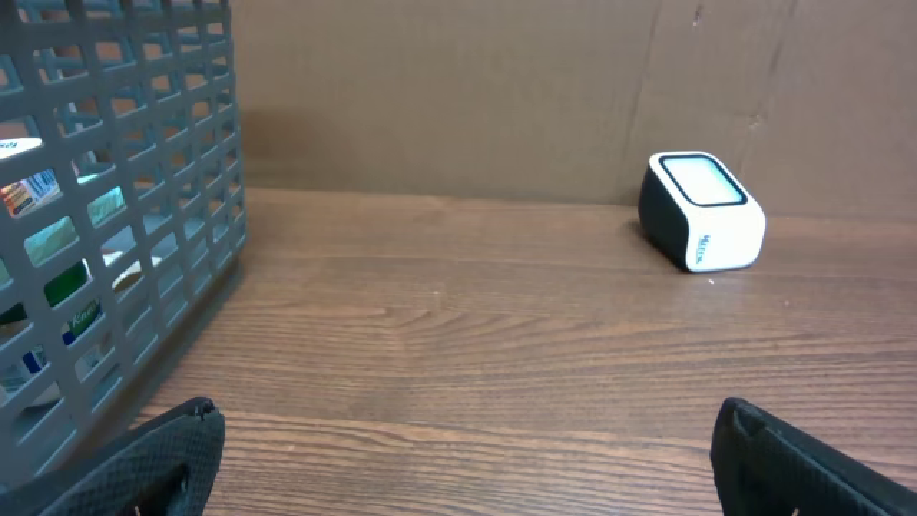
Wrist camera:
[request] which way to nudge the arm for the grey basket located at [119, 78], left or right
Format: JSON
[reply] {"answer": "left"}
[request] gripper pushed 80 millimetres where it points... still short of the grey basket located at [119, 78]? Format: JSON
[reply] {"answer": true}
